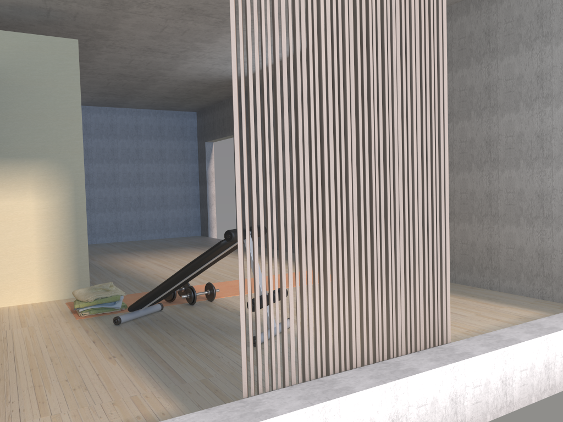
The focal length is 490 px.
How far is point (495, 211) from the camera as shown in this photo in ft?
14.8

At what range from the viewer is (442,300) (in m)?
2.31

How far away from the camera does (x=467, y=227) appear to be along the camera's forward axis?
15.7 ft

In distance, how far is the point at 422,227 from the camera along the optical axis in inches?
88.8

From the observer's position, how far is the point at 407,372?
1954mm

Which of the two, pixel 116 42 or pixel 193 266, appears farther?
pixel 116 42

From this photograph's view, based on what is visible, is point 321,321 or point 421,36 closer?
point 321,321

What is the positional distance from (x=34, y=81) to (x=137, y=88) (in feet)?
12.3

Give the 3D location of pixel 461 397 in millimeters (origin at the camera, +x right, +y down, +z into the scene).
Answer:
(762, 792, 2068)

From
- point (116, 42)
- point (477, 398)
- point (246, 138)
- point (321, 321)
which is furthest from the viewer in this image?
point (116, 42)

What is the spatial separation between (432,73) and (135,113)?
351 inches

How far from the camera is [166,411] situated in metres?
2.25

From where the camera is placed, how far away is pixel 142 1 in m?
4.48

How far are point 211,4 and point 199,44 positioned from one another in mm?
1312

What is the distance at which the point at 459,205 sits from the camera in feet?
15.9

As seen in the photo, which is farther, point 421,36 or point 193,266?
point 193,266

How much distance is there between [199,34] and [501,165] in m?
3.48

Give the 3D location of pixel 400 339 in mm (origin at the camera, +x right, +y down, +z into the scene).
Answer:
(528, 572, 2163)

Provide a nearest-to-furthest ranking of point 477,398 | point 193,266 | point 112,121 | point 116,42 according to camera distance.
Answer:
1. point 477,398
2. point 193,266
3. point 116,42
4. point 112,121

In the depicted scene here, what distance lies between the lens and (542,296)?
4143 millimetres

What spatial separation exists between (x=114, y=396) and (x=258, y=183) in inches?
246

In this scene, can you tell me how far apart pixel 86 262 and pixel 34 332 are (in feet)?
4.16

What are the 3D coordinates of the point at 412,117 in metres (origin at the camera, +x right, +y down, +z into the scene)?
(0.58, -0.42, 2.18)
